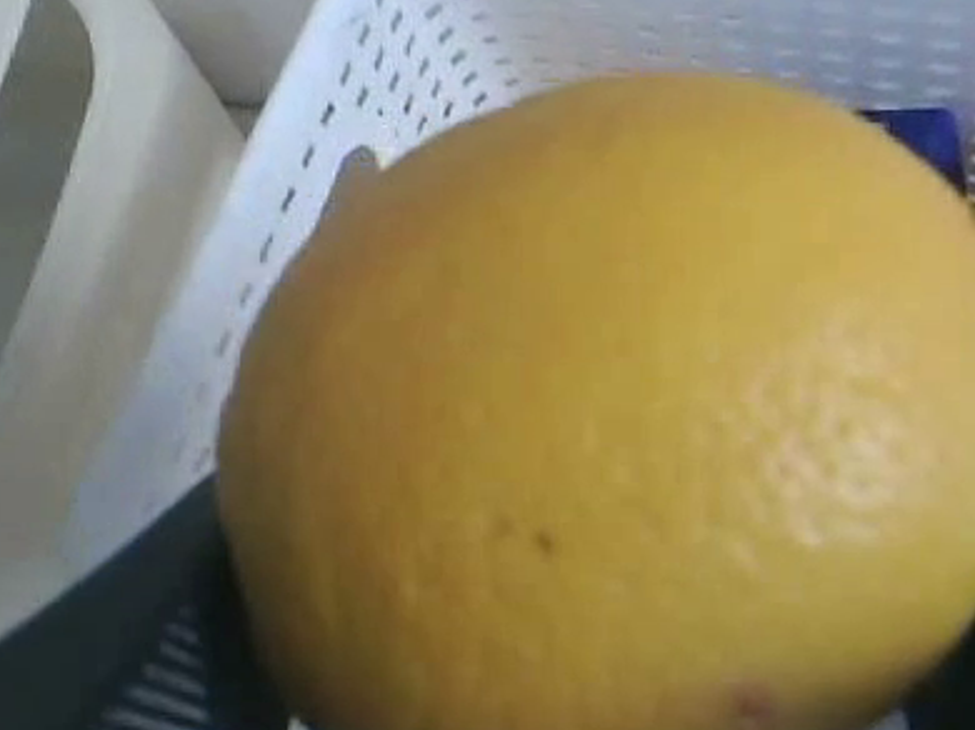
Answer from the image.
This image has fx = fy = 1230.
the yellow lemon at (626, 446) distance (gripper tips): 1.9 in
